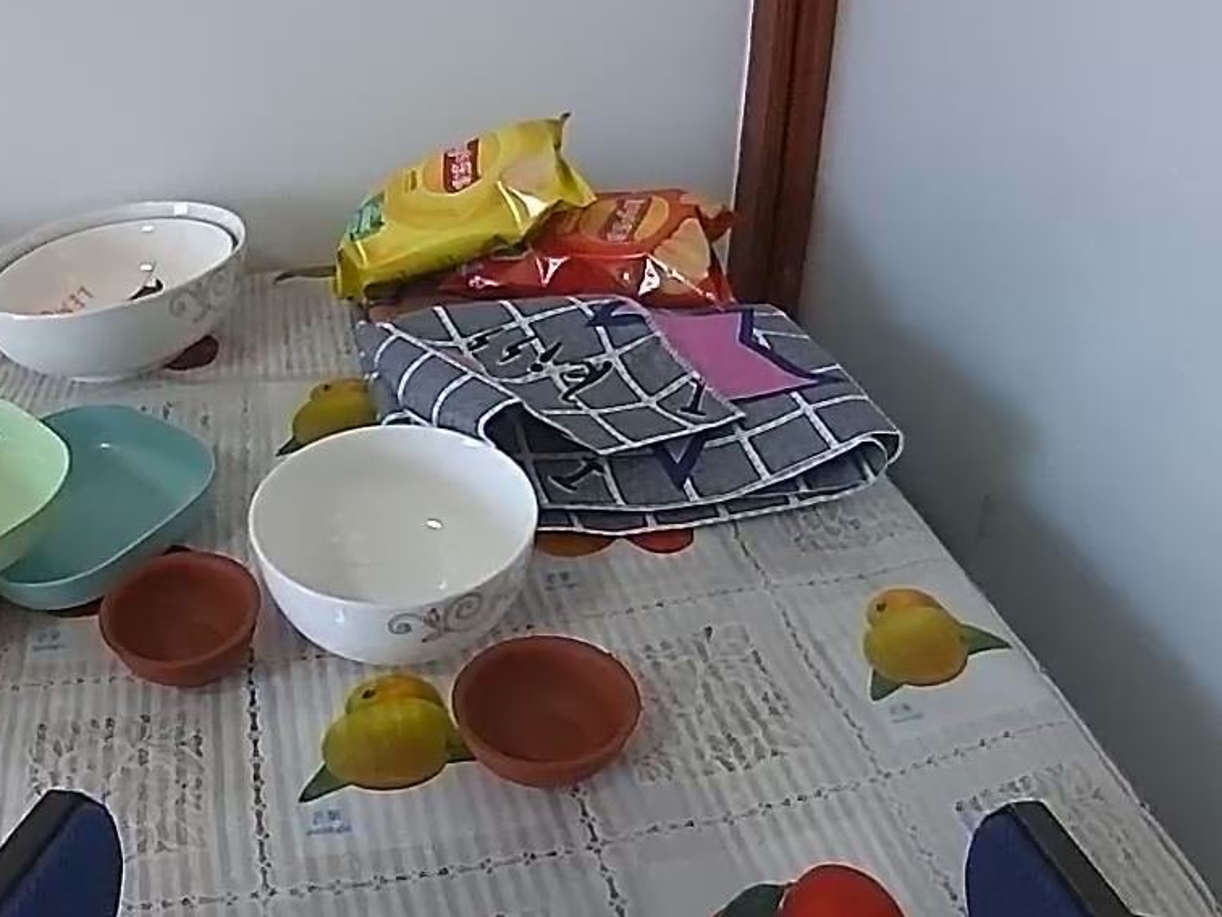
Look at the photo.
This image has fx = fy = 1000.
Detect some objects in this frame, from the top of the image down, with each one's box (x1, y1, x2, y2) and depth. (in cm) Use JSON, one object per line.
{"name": "yellow chip bag", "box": [335, 115, 595, 299], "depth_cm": 64.2}
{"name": "red chip bag", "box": [440, 189, 734, 307], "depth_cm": 64.0}
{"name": "checkered folded cloth", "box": [357, 298, 902, 535], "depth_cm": 53.6}
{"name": "white bowl", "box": [249, 425, 538, 665], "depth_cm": 45.9}
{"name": "brown clay bowl", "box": [97, 550, 260, 687], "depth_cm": 42.4}
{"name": "brown clay bowl", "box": [451, 636, 642, 789], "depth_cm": 38.6}

